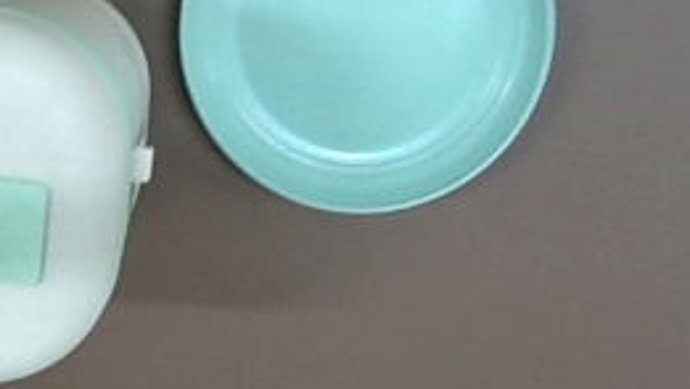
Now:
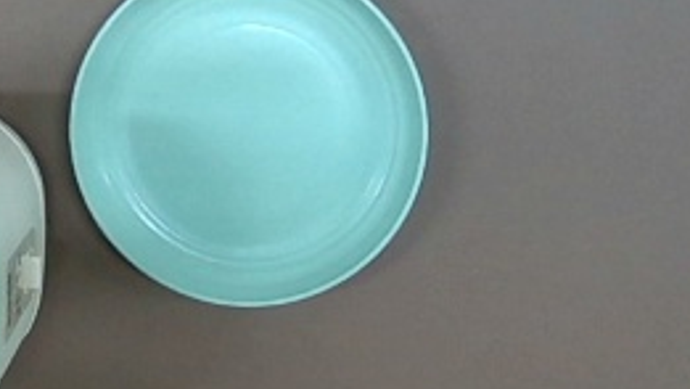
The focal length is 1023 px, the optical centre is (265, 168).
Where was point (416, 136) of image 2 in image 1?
[537, 46]
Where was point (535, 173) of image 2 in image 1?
[649, 93]
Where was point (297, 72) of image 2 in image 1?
out of view
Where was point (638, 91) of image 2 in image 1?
out of view
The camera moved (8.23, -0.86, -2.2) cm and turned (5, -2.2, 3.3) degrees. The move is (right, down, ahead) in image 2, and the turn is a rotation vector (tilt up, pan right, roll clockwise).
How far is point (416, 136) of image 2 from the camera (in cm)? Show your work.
Same point in image 1: (537, 46)
Lens distortion: small
With the camera's turn undone = (537, 46) rotated by (-5, 2.2, -3.3) degrees = (572, 118)
Parallax in x = 572 - 416 = 156 px
Pixels from centre = 572 - 265 = 307 px
Depth = (focal length * move right - pixels from centre * move ahead) / parallax = (1023 * 8.23 - 307 * (-2.2)) / 156 = (8419.29 - (-675.4)) / 156 = 9094.69 / 156 = 58.3 cm
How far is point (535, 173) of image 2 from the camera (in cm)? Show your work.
Same point in image 1: (649, 93)
Lens distortion: small
With the camera's turn undone = (649, 93) rotated by (-5, 2.2, -3.3) degrees = (691, 159)
Parallax in x = 691 - 535 = 156 px
Pixels from centre = 691 - 265 = 426 px
Depth = (focal length * move right - pixels from centre * move ahead) / parallax = (1023 * 8.23 - 426 * (-2.2)) / 156 = (8419.29 - (-937.2)) / 156 = 9356.49 / 156 = 60.0 cm
